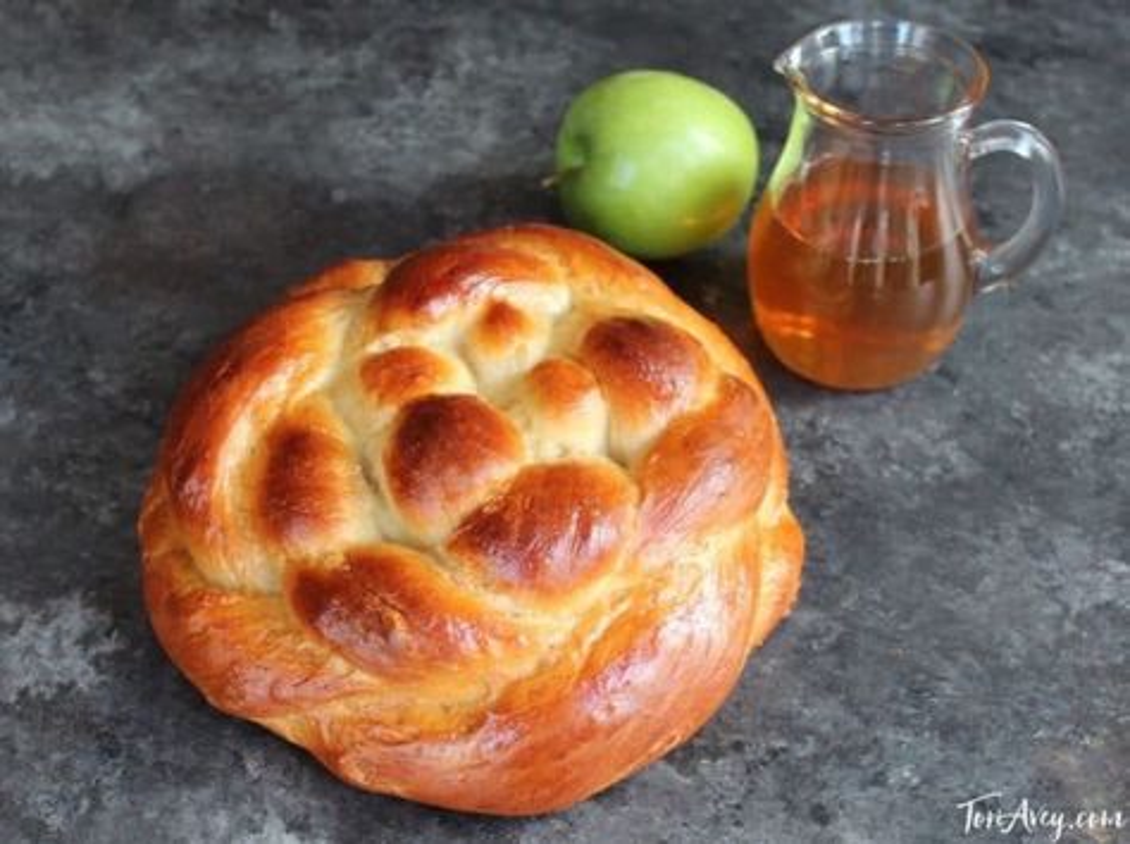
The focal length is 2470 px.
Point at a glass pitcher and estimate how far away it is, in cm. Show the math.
Location: (883, 203)
Opposite edges: (845, 385), (921, 27)
Size in pixels = sqrt((921 - 845)**2 + (385 - 27)**2) = 366 px
Real size ~ 13.5 cm
Distance = focal length * real size / size in pixels = 2470 * 13.5 / 366 = 91.1 cm
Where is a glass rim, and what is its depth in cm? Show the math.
Location: (899, 36)
Opposite edges: (773, 63), (988, 75)
Size in pixels = sqrt((988 - 773)**2 + (75 - 63)**2) = 215 px
Real size ~ 8.0 cm
Distance = focal length * real size / size in pixels = 2470 * 8.0 / 215 = 91.9 cm
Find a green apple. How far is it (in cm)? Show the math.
Location: (654, 163)
Opposite edges: (559, 153), (756, 172)
Size in pixels = sqrt((756 - 559)**2 + (172 - 153)**2) = 198 px
Real size ~ 7.8 cm
Distance = focal length * real size / size in pixels = 2470 * 7.8 / 198 = 97.3 cm
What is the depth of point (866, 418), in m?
0.944
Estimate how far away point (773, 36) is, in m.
1.152
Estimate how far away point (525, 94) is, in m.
1.114
